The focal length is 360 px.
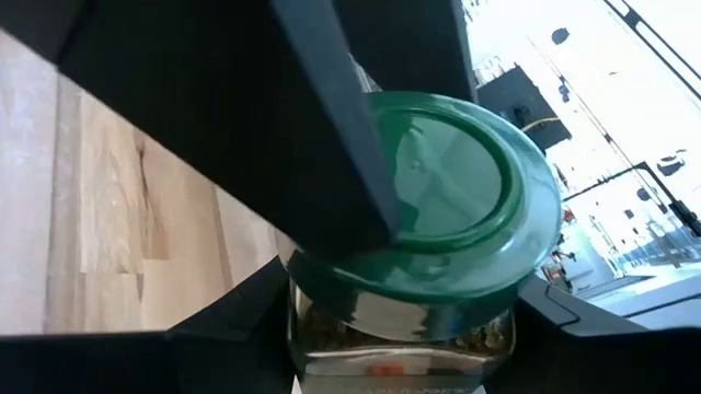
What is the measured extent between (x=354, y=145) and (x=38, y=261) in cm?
28.7

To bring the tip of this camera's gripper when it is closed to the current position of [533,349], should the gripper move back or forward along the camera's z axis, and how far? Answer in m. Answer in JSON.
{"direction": "back", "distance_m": 0.044}

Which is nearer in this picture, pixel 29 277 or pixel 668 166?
pixel 29 277

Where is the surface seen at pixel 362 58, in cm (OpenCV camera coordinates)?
(0.3, -3.5, 9.0)

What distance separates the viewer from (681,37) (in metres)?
2.507

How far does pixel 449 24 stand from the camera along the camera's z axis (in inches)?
3.06

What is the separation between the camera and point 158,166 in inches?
13.82

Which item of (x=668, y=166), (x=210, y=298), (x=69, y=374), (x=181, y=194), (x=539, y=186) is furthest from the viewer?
(x=668, y=166)

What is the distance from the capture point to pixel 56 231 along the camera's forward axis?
0.250 m

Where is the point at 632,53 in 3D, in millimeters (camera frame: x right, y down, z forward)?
(2140, -1090, 2662)

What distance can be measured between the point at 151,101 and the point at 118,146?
0.346 metres

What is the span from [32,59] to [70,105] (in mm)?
46

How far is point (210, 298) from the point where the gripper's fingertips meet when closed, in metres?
0.266

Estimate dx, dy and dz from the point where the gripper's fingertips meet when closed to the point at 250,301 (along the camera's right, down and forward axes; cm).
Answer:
(-2.9, 0.1, -4.1)

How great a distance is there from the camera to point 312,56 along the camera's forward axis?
0.111 ft

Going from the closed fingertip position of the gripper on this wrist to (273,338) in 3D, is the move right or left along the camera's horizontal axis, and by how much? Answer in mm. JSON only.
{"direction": "left", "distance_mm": 25}

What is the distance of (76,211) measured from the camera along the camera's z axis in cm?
26.7

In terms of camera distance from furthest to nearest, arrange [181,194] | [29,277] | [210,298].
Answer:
[181,194], [210,298], [29,277]

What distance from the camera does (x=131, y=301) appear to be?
268 millimetres

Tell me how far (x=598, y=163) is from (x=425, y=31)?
134.69 inches

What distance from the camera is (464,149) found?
2.49 inches

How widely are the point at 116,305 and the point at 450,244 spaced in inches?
11.22

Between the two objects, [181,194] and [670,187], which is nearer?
[181,194]

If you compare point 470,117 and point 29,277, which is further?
point 29,277

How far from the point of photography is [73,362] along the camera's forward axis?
36 mm

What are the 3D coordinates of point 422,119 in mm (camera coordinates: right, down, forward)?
(14, -15, 67)

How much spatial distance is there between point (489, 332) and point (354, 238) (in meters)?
0.038
